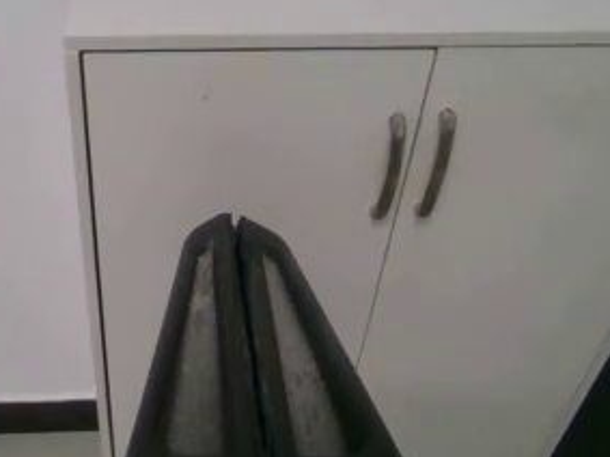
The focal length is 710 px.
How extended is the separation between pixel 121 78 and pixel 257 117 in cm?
10.7

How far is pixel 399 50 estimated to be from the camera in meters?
0.543

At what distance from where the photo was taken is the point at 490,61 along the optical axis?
568 millimetres

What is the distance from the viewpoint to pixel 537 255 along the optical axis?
0.703 metres

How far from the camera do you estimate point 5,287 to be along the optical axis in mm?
950

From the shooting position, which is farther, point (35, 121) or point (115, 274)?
point (35, 121)

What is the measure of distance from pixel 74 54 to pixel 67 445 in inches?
33.30

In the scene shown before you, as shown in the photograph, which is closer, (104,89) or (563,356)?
(104,89)

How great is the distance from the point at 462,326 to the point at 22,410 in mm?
728

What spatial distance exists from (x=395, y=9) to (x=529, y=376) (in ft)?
1.470

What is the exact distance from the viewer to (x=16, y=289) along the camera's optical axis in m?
0.957

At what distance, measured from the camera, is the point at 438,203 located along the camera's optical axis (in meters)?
0.641

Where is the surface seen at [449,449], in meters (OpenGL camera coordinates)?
(0.171, -0.268, -0.886)

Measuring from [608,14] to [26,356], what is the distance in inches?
34.06

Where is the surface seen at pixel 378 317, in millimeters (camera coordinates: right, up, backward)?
(68, -88, -712)

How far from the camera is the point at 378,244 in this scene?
65.3 cm

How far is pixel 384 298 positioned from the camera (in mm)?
699

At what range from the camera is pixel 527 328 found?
2.519 feet

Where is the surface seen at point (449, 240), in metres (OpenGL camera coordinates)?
(0.125, -0.012, -0.668)

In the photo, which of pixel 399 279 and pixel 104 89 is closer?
pixel 104 89

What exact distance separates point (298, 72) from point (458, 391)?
1.451ft
